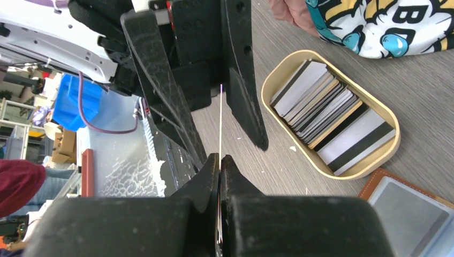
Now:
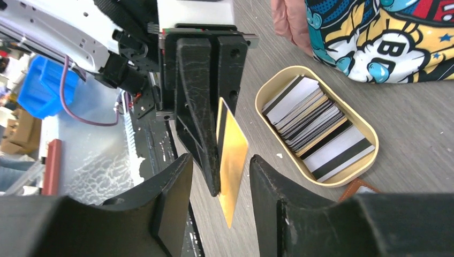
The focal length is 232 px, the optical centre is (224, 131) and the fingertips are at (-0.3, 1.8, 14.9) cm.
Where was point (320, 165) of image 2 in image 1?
[336, 156]
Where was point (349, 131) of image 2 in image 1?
[366, 116]
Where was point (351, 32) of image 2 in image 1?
[355, 4]
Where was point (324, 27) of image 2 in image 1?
[321, 4]
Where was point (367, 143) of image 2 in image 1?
[387, 128]
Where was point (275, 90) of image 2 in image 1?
[283, 79]
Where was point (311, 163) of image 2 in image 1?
[326, 154]
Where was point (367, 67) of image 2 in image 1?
[380, 41]
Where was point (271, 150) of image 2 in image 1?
[284, 143]
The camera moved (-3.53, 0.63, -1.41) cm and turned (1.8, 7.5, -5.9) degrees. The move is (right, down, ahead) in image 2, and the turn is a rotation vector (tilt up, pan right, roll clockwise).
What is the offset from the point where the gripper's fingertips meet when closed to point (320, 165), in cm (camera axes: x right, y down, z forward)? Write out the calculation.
Same point in image 1: (336, 156)
Lens distortion: small
Corrected for the turn = (336, 156) rotated by (-1.8, -7.5, 5.9) degrees = (298, 171)
Disparity in x = 298 - 320 = -22 px
Pixels from centre = 298 - 224 = 74 px
Depth = (focal length * move right - pixels from centre * move ahead) / disparity = (232 * (-3.53) - 74 * (-1.41)) / (-22) = (-818.96 - (-104.34)) / (-22) = -714.62 / (-22) = 32.5 cm
Right of the camera: about 13.6 cm
Down from the camera: about 4.8 cm
From the fingertips = (right, down, depth) - fingertips = (13.6, 4.8, 32.5) - (-0.3, 1.8, 14.9) = (13.9, 3.0, 17.6) cm
Between the fingers? no
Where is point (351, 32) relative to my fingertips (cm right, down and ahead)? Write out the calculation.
Same point in image 1: (355, 4)
Lens distortion: small
Corrected for the turn = (355, 4) rotated by (-1.8, -7.5, 5.9) degrees = (327, 32)
Disparity in x = 327 - 351 = -24 px
Pixels from centre = 327 - 224 = 103 px
Depth = (focal length * move right - pixels from centre * move ahead) / disparity = (232 * (-3.53) - 103 * (-1.41)) / (-24) = (-818.96 - (-145.23)) / (-24) = -673.73 / (-24) = 28.1 cm
Right of the camera: about 15.6 cm
Down from the camera: about -12.1 cm
From the fingertips = (right, down, depth) - fingertips = (15.6, -12.1, 28.1) - (-0.3, 1.8, 14.9) = (15.9, -13.9, 13.2) cm
Between the fingers? no
